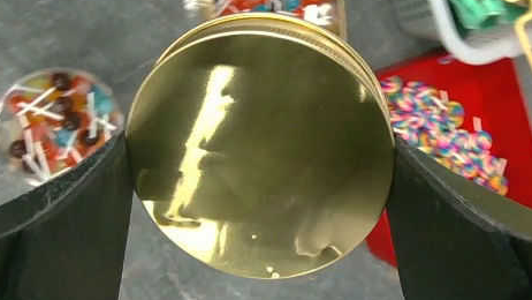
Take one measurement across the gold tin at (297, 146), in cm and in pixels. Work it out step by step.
Real span ~ 7.8 cm
Opposite edges: (128, 146), (393, 146)
Apparent span = 393 - 128 = 265 px
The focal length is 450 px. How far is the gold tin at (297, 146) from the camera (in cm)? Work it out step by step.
Depth = focal length * real span / apparent span = 450 * 7.8 / 265 = 13.2 cm
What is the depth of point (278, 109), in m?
0.126
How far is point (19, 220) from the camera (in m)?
0.082
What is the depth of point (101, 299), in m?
0.112
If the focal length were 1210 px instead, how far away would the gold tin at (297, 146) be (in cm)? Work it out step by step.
Depth = focal length * real span / apparent span = 1210 * 7.8 / 265 = 35.6 cm
